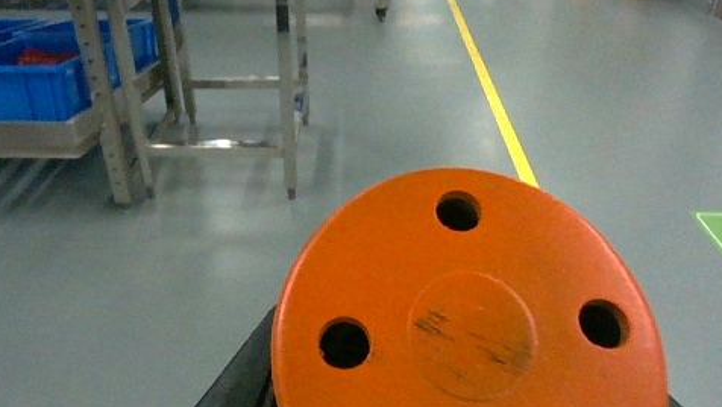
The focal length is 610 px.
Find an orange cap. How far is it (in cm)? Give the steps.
Location: (469, 366)
Endpoints: (273, 352), (662, 352)
Span in pixels = 662 - 273 = 389 px
Actual span ≈ 4.4 cm
Distance from the camera = focal length × actual span / span in pixels = 610 × 4.4 / 389 = 6.9 cm
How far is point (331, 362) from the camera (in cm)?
6.8
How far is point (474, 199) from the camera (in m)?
0.07
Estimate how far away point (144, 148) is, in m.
1.90
